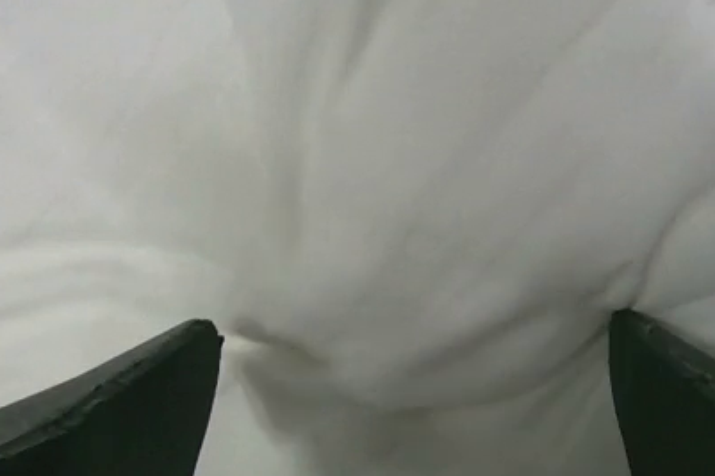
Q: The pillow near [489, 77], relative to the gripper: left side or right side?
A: right
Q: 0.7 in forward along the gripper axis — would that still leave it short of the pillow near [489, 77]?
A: yep
